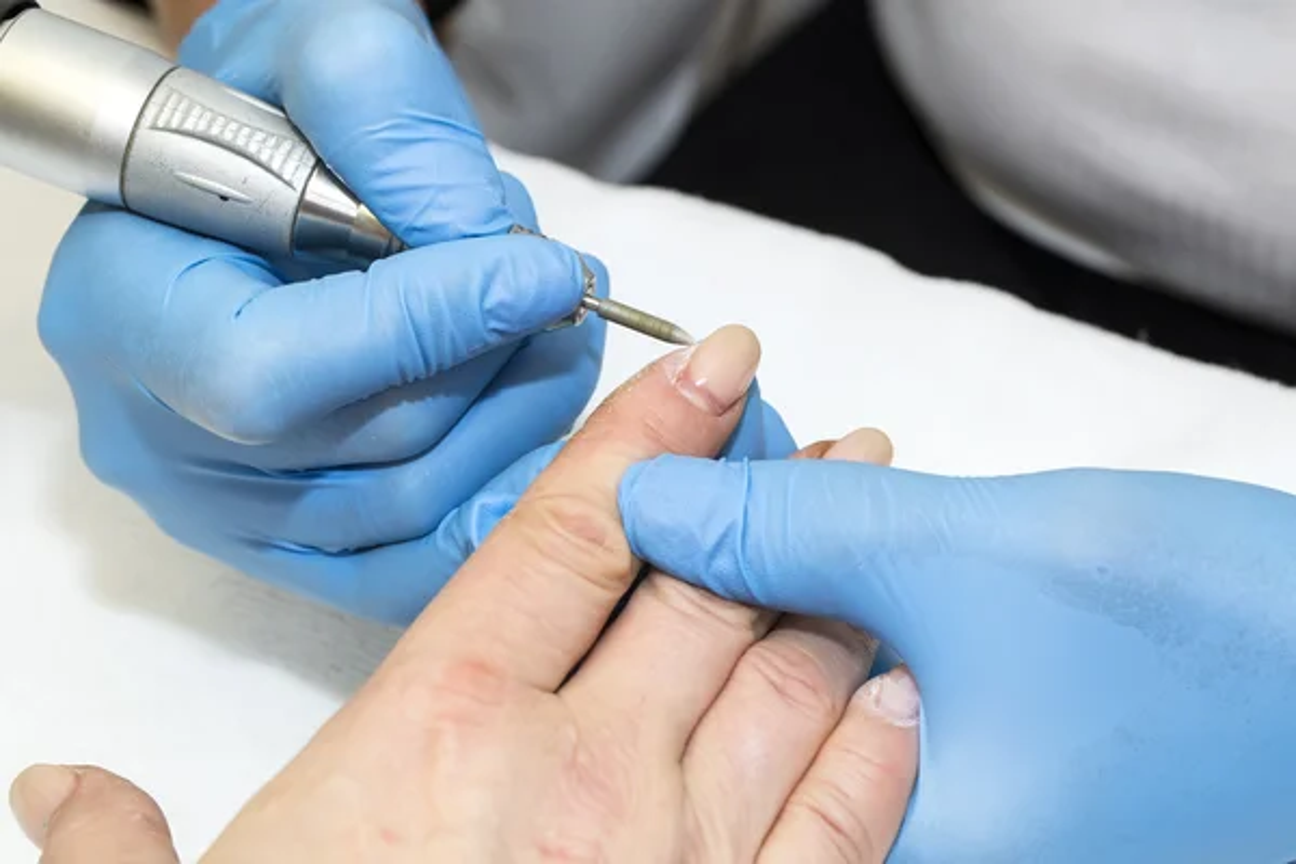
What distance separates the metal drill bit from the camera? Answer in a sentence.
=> I'd say 264 millimetres.
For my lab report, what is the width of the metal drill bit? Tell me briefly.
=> Roughly 3 millimetres.
